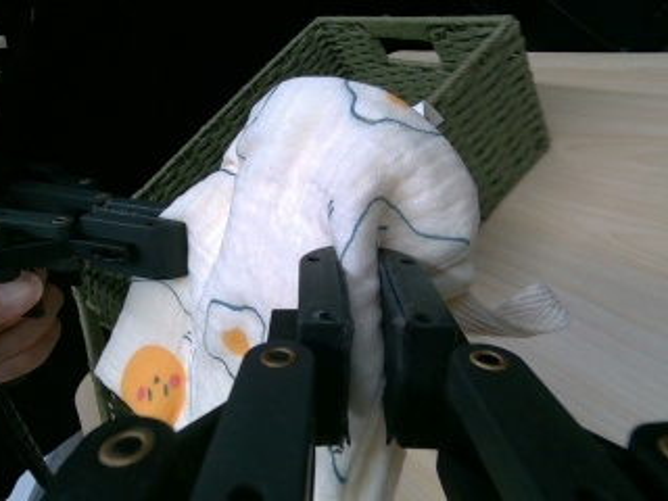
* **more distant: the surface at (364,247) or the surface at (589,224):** the surface at (589,224)
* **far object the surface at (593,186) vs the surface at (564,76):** the surface at (564,76)
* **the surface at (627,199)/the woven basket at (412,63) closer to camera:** the surface at (627,199)
